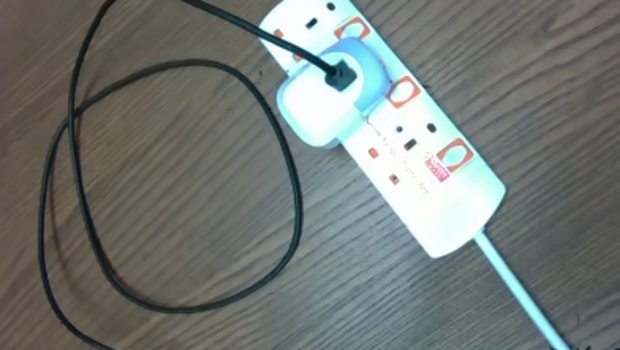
distance the point at (x=147, y=160) and the plug seen at (x=323, y=95)
(Unit: millimetres) A rough figure will do. Just the number.

175

Find the difference in distance from the camera, the point at (x=147, y=160) versus the red switch seen at (x=451, y=160). (Unit: millimetres) A rough figure will do. Just the number.

89

The plug seen at (x=323, y=95) closer than 100 mm to the lens? (yes/no)

No

what's the gap in depth from the point at (x=548, y=179) to the point at (x=163, y=285)
(Unit: millimetres) A rough figure will do. Just the number.

73

What is the direct line distance between the point at (x=176, y=75) and the point at (x=400, y=30)? (Unit: millimetres) A rough figure will do. Just the number.

178

In terms of depth, which comes first from the camera: the point at (x=176, y=75) or the point at (x=489, y=160)?

point at (x=489, y=160)

